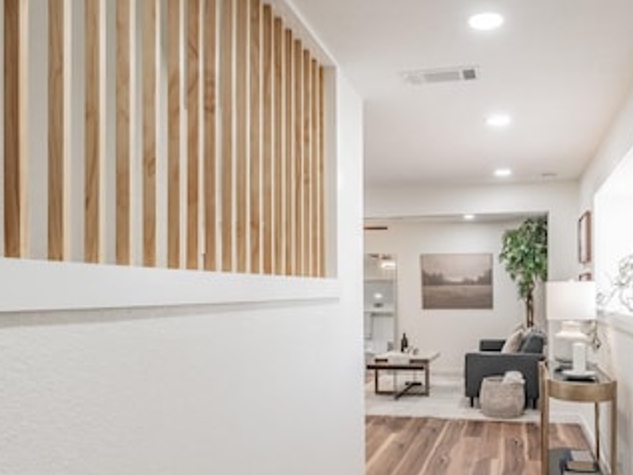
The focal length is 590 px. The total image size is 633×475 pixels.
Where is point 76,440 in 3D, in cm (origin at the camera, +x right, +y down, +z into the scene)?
(-44, 39, 117)

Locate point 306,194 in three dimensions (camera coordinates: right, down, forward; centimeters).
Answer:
(-3, -18, 266)

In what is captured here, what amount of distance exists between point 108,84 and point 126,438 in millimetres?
914

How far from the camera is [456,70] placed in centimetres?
302

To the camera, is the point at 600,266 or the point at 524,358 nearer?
the point at 600,266

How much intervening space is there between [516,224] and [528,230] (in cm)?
123

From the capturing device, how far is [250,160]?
6.94 feet

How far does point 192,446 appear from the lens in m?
1.54

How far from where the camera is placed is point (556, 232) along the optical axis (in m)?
5.90

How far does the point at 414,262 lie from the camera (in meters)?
9.23

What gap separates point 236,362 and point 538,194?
496cm

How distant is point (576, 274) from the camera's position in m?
5.60

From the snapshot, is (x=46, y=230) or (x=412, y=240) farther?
(x=412, y=240)

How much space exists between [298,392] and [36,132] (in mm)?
1273

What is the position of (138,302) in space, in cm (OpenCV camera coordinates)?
(-38, 15, 137)

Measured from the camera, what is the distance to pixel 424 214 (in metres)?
6.39

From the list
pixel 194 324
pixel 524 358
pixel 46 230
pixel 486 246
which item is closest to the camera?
pixel 46 230

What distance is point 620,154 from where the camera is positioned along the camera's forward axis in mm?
3414

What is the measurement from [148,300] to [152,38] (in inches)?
25.8

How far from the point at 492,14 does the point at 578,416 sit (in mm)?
4314

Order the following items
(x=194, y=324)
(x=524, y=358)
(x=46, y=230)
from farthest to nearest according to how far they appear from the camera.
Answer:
(x=524, y=358)
(x=194, y=324)
(x=46, y=230)

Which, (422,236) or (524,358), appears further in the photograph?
(422,236)

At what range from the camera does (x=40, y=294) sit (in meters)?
1.11
